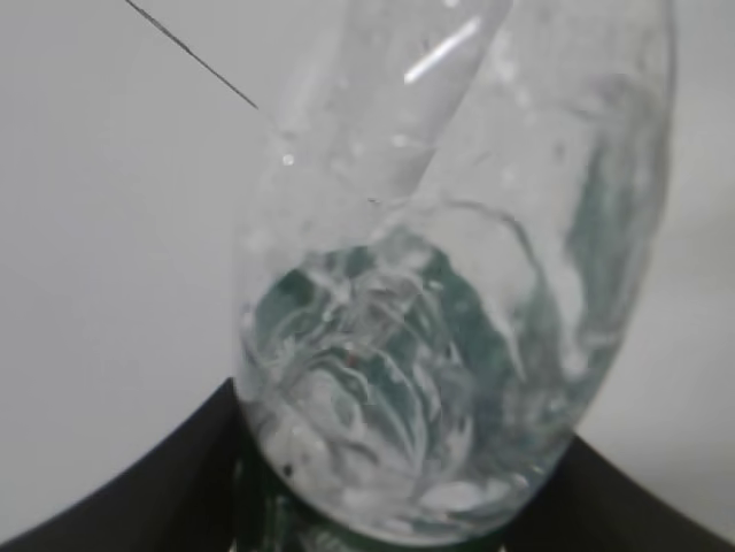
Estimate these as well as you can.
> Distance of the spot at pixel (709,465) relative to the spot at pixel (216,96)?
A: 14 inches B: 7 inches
A
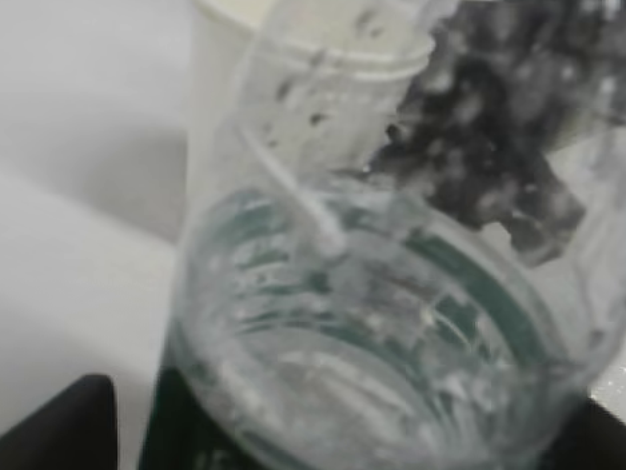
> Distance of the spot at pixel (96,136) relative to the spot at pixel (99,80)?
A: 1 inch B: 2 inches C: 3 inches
B
